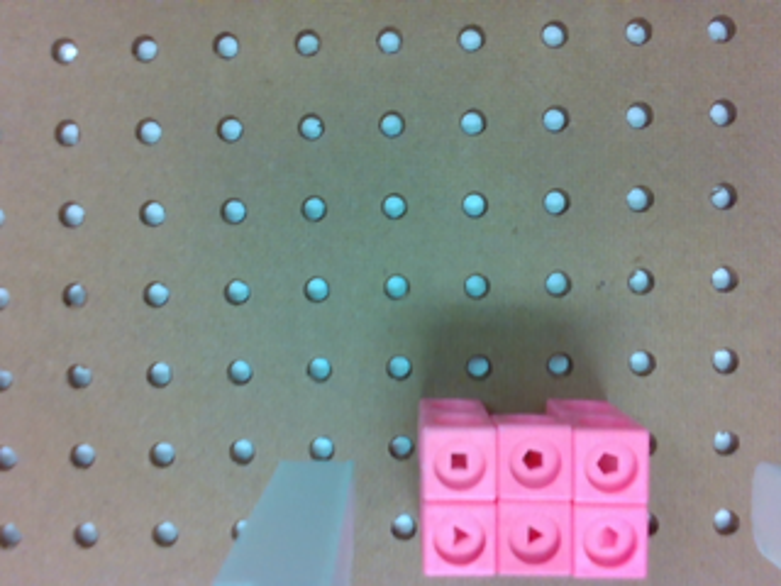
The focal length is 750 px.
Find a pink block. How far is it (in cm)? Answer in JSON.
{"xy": [535, 531], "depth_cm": 19.7}
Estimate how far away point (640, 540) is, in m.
0.196
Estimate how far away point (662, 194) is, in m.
0.231
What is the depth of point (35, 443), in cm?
23.9
